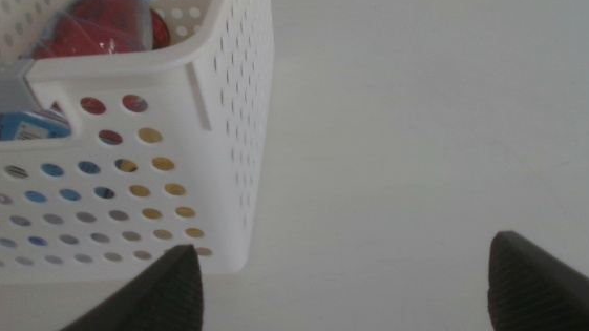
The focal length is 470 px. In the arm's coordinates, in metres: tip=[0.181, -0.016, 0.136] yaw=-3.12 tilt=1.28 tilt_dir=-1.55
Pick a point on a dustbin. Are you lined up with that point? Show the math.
Dustbin: at (234, 77)
Spot straight below the gripper: below the image
Error right in the image ≈ -0.051 m
Error up in the image ≈ 0.130 m
Image right, in the arm's axes = (cos(yaw), sin(yaw)) = (cos(-3.12), sin(-3.12)) = (-1.000, -0.022)
Image up, in the arm's axes = (-sin(yaw), cos(yaw)) = (0.022, -1.000)
Move = error right × image right + error up × image up = -0.051 × (-1.000, -0.022) + 0.130 × (0.022, -1.000) = (0.054, -0.129) m
Goal = tip + move = (0.181, -0.016) + (0.054, -0.129) = (0.235, -0.145) m
Distance to move = √(0.054² + (-0.129)²) = 0.140 m
Lined up (within 0.02 m)? 0.140 ≥ 0.02, so no
